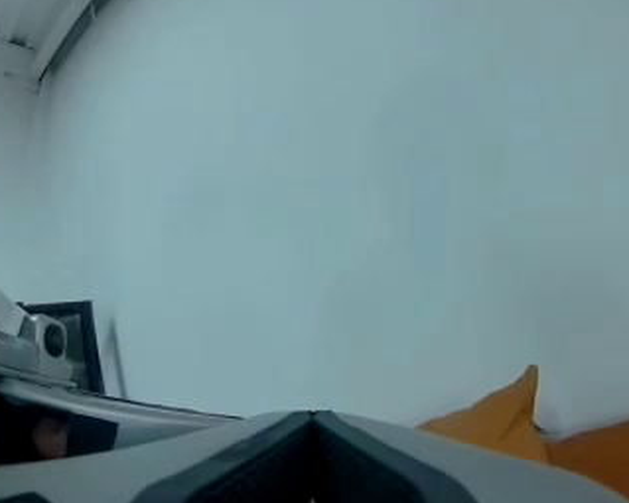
From the look of it, the point at x=66, y=318 is 34.0 in from the camera.
The camera is separated from the point at x=91, y=287 by 41.7 in.
Between the point at x=259, y=348 and the point at x=77, y=73, the greater distance from the camera belongs to the point at x=77, y=73.
From the viewpoint, the point at x=69, y=255 is farther than the point at x=170, y=81 by approximately 13.5 in.
Between the point at x=91, y=287 and the point at x=259, y=348, the distance is 35.4 in.
The distance of the point at x=68, y=277 from the point at x=66, y=318 is about 18.4 in.
The photo places the point at x=68, y=277 at a depth of 47.1 in.
